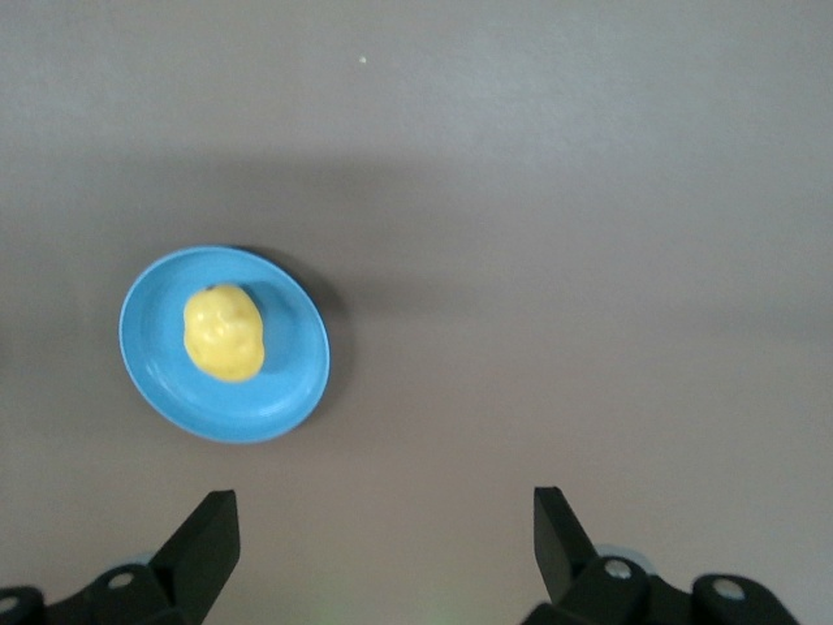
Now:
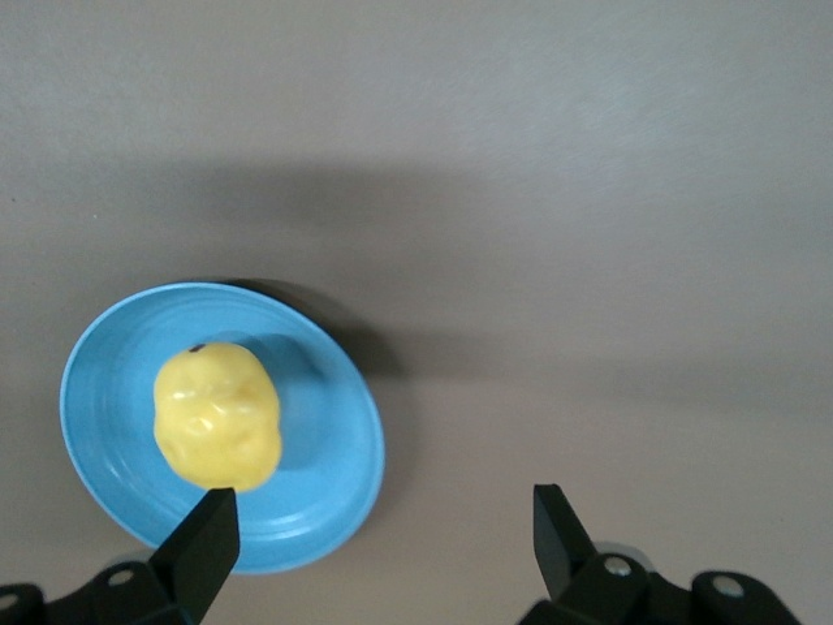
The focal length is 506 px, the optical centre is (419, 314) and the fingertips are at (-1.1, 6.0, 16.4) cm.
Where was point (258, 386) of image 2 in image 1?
[249, 310]
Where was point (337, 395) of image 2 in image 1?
[301, 323]
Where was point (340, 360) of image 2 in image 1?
[304, 300]
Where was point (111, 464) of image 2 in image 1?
[150, 369]
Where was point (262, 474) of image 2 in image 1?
[252, 369]
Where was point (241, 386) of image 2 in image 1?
[239, 310]
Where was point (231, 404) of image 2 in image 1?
[233, 321]
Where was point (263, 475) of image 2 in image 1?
[253, 370]
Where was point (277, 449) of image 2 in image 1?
[262, 354]
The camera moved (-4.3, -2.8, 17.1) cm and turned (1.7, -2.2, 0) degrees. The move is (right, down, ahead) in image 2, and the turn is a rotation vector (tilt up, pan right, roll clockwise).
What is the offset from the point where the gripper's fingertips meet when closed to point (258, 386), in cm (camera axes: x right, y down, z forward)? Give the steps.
Same point in image 1: (249, 310)
Lens distortion: small
Corrected for the turn = (249, 310) rotated by (-1.7, 2.2, 0) degrees = (270, 325)
Shift in y = 325 - 386 = -61 px
Pixels from centre = 325 - 314 = 11 px
Depth = (focal length · move down - pixels from centre · move ahead) / shift = (506 · (-2.8) - 11 · 17.1) / (-61) = (-1416.8 - 188.1) / (-61) = -1604.9 / (-61) = 26.3 cm
Right of the camera = (x - centre x) · depth / focal length = (258 - 419) · 26.3 / 506 = -8.4 cm
Down from the camera = (y - centre y) · depth / focal length = (386 - 314) · 26.3 / 506 = 3.7 cm
From the fingertips = (right, down, depth) - fingertips = (-8.4, 3.7, 26.3) - (-1.1, 6.0, 16.4) = (-7.3, -2.3, 9.9) cm
Between the fingers? no
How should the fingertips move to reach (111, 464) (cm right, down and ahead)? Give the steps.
Same point in image 1: (150, 369)
Lens distortion: small
Corrected for the turn = (150, 369) rotated by (-1.7, 2.2, 0) degrees = (174, 383)
Shift in y = 383 - 464 = -81 px
Pixels from centre = 383 - 314 = 69 px
Depth = (focal length · move down - pixels from centre · move ahead) / shift = (506 · (-2.8) - 69 · 17.1) / (-81) = (-1416.8 - 1179.9) / (-81) = -2596.7 / (-81) = 32.1 cm
Right of the camera ≈ -19.8 cm
Down from the camera ≈ 9.6 cm
From the fingertips = (right, down, depth) - fingertips = (-19.8, 9.6, 32.1) - (-1.1, 6.0, 16.4) = (-18.7, 3.6, 15.7) cm
Between the fingers? no
